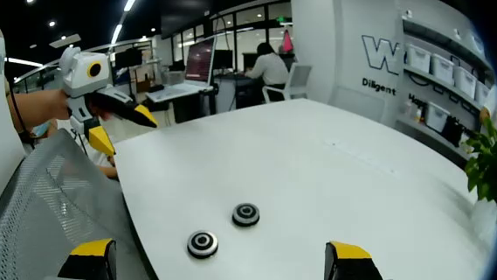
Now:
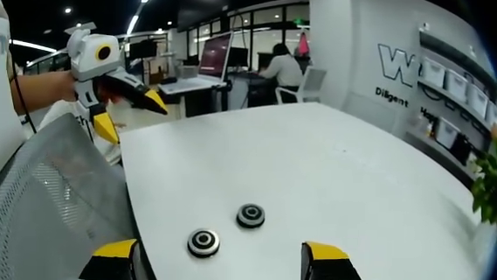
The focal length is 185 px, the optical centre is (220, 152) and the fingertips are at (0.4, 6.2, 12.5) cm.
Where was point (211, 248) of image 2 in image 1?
[210, 248]
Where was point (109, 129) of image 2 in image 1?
[104, 141]
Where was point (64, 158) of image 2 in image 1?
[62, 173]
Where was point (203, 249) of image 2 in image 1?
[202, 250]
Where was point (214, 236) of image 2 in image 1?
[212, 237]
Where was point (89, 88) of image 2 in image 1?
[82, 104]
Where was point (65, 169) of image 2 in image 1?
[63, 183]
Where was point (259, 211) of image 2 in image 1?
[254, 209]
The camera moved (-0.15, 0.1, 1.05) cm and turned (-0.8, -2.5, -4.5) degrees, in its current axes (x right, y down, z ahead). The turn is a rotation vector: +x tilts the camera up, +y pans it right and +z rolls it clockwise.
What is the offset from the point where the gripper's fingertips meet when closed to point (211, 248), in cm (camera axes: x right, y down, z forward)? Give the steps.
Match in image 1: (210, 248)
Lens distortion: small
Without the rotation = (210, 248) rotated by (0.8, 2.5, 4.5) degrees = (211, 244)
Shift in y = 244 − 248 = -4 px, too small to triangulate
Estimated depth ≈ 21.5 cm
Right of the camera ≈ -1.2 cm
Down from the camera ≈ 12.3 cm
From the fingertips = (right, down, depth) − fingertips = (-1.2, 12.3, 21.5) − (0.4, 6.2, 12.5) = (-1.6, 6.1, 9.0) cm
Between the fingers? no
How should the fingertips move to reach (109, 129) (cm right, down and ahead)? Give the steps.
Match in image 1: (104, 141)
Lens distortion: too large to triangulate
Estimated depth ≈ 20.0 cm
Right of the camera ≈ -13.9 cm
Down from the camera ≈ -2.9 cm
From the fingertips = (right, down, depth) − fingertips = (-13.9, -2.9, 20.0) − (0.4, 6.2, 12.5) = (-14.3, -9.1, 7.5) cm
Between the fingers? no
